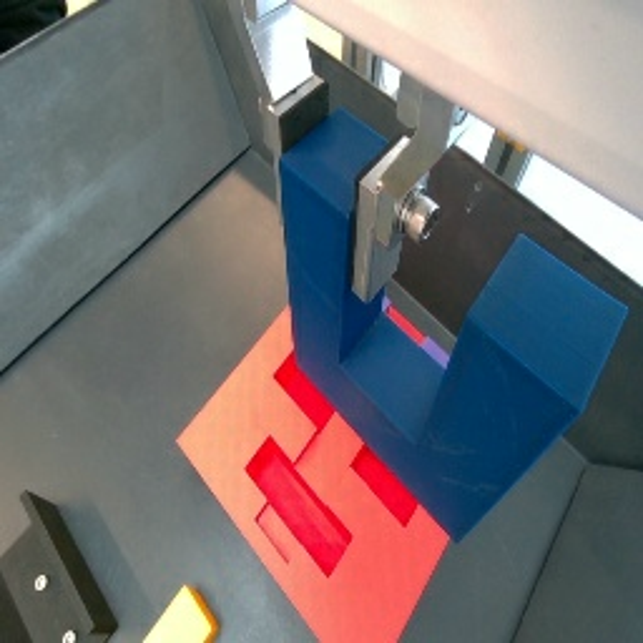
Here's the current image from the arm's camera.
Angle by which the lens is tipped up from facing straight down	30°
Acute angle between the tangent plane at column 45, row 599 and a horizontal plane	1°
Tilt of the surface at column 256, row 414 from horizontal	0°
